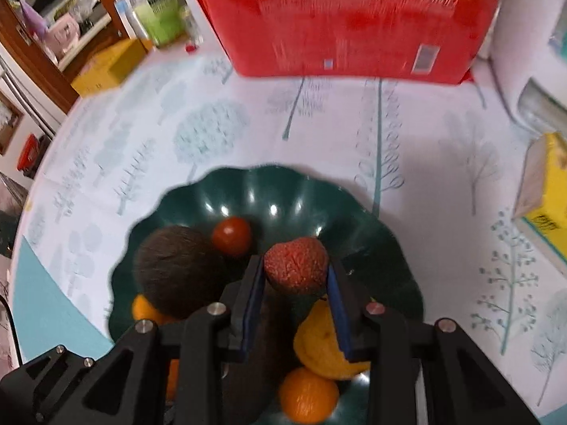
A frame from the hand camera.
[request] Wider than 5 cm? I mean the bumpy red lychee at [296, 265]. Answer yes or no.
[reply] No
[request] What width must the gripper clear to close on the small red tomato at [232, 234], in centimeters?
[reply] 2.8 cm
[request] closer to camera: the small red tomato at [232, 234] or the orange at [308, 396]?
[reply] The orange
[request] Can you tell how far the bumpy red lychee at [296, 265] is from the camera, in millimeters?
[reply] 107 mm
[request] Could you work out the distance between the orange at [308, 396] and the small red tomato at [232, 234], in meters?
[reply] 0.114 m
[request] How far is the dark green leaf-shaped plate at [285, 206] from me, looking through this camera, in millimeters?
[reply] 173 mm
